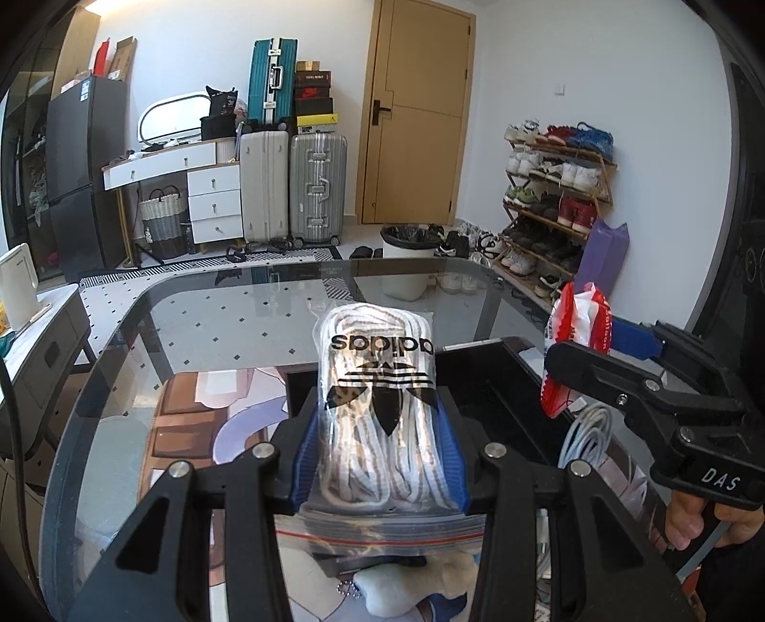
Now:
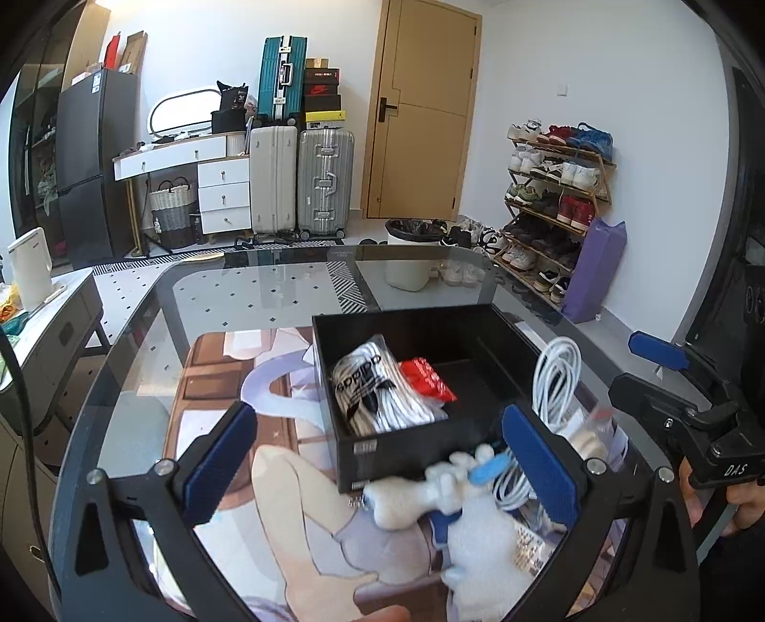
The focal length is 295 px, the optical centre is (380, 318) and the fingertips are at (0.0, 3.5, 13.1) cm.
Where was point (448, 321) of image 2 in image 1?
[451, 361]
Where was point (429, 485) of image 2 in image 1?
[429, 571]
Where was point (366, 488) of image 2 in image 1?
[357, 576]
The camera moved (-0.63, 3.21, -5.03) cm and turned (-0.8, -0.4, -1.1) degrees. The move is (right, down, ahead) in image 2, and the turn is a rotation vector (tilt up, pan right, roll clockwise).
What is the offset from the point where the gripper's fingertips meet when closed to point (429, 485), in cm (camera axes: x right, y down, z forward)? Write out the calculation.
Same point in image 1: (429, 571)
Lens distortion: too large to triangulate
Depth by eye: about 17.1 cm
Right of the camera: about 3.2 cm
Down from the camera: about 11.1 cm
Offset = (right, down, depth) - fingertips = (3.2, 11.1, 17.1) - (0.0, 3.5, 13.1) = (3.2, 7.6, 4.0) cm
Is that point where the fingertips would close? no
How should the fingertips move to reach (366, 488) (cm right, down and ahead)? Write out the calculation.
Same point in image 1: (357, 576)
Lens distortion: too large to triangulate
Depth by eye: about 17.1 cm
Right of the camera: about -1.0 cm
Down from the camera: about 11.3 cm
Offset = (right, down, depth) - fingertips = (-1.0, 11.3, 17.1) - (0.0, 3.5, 13.1) = (-1.0, 7.8, 4.0) cm
Is that point where the fingertips would close? no
